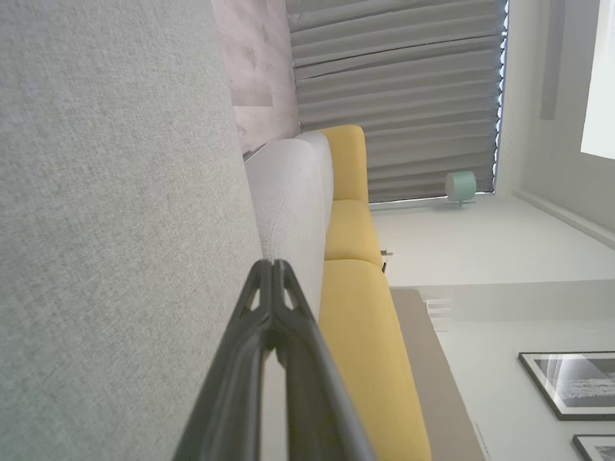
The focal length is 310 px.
how much farther pixel [378, 148] is than pixel [586, 109]	0.92 meters.
nearer to lens (pixel [421, 265] / pixel [377, 89])	Pixel [421, 265].
pixel [339, 25] z distance from camera	3.23 meters.
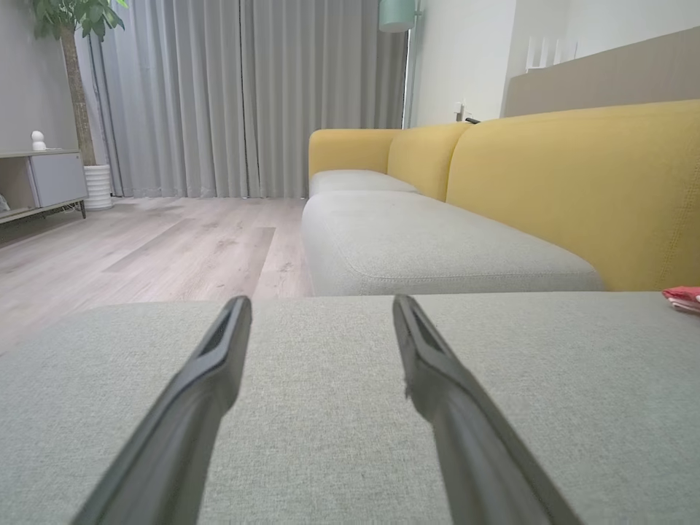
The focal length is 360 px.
how much farther pixel [259, 228] is than pixel [643, 295]	1.86 meters.
nearer to lens (pixel [546, 218] / pixel [218, 88])	Pixel [546, 218].
pixel [394, 20] z distance from camera	2.91 meters.
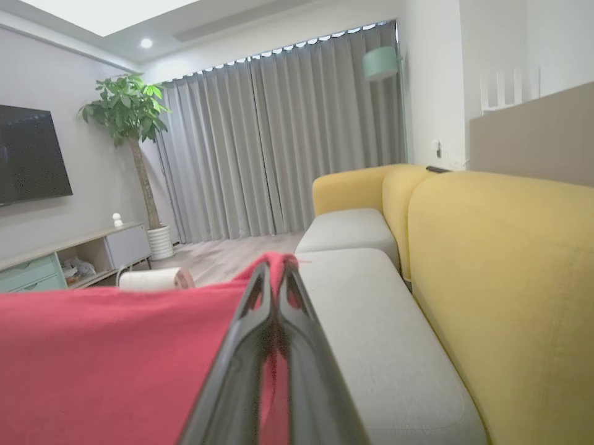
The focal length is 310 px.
nearer to lens (pixel [100, 62] / pixel [170, 146])	Pixel [100, 62].
pixel [128, 139] z distance from camera	3.18 meters.
